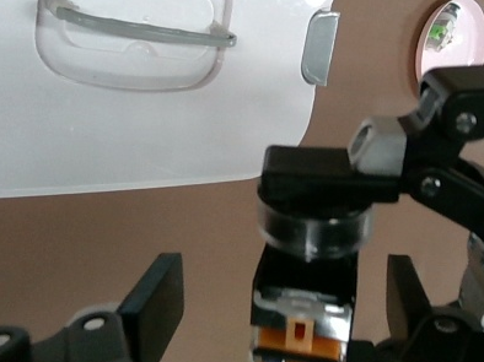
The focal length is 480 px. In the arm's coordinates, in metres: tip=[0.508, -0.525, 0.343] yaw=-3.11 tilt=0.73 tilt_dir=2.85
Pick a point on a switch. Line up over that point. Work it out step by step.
Switch: at (304, 322)
Spot straight below the gripper: (283, 290)
Offset right in the picture ~ -0.003 m
Offset up in the picture ~ -0.002 m
Picture right, in the arm's axes = (cos(yaw), sin(yaw)) = (cos(-3.11), sin(-3.11)) = (-1.000, -0.032)
Picture up, in the arm's axes = (-sin(yaw), cos(yaw)) = (0.032, -1.000)
Move = offset right * picture right + offset up * picture up = -0.003 * (-1.000, -0.032) + (-0.002) * (0.032, -1.000) = (0.003, 0.002) m
Goal = tip + move = (0.508, -0.525) + (0.003, 0.002) = (0.511, -0.523) m
Length of the move = sqrt(0.003**2 + 0.002**2) = 0.004 m
Lined up before the move (within 0.02 m)? 0.004 < 0.02, so yes
